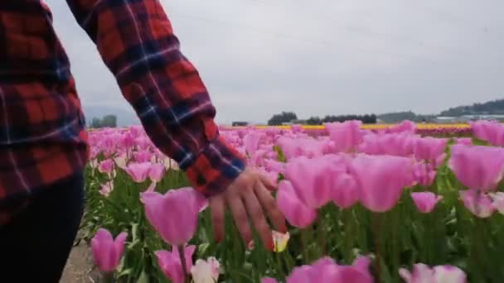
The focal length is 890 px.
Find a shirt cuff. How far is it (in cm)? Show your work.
Position in the image: (215, 167)
Edge pixels: (196, 189), (234, 148)
Apparent size = √((234 − 196)² + (189 − 148)²) = 56 px
Real size ≈ 9.0 cm
Distance = focal length × real size ÷ apparent size = 890 × 9.0 ÷ 56 = 143.0 cm
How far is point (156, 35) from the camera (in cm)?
152.8
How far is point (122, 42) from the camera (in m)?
1.515
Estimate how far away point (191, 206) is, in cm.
150.4
